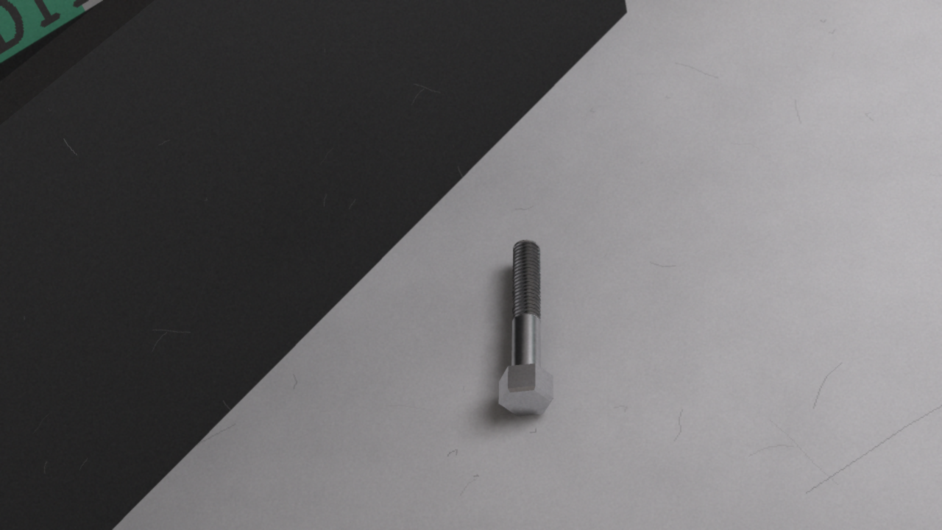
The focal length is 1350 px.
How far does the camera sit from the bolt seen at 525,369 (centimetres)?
Roughly 34.9 cm from the viewpoint.

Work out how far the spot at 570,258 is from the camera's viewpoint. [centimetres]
I'd estimate 38.7 cm.

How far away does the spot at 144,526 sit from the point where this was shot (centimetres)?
Somewhere near 35.8 cm.

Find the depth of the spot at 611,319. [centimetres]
Depth: 37.0 cm.

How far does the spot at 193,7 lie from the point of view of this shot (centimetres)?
I'd say 31.2 cm.

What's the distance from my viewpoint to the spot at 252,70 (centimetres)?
It's about 33.3 cm away.

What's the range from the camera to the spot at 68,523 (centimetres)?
The camera is 34.6 cm from the spot at 68,523.

